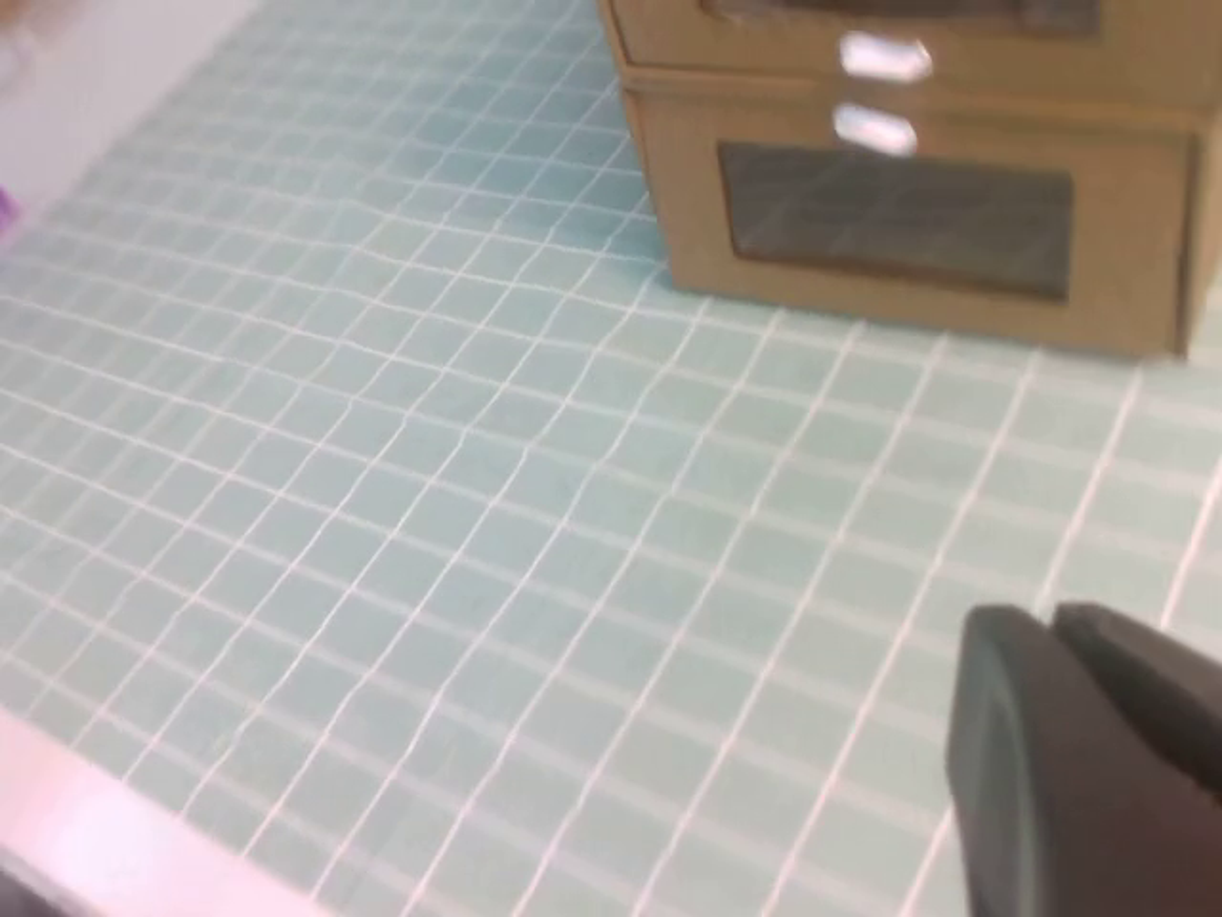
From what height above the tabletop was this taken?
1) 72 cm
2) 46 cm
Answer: 2
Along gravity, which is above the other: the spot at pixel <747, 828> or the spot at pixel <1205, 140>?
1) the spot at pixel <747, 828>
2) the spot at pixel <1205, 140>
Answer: 2
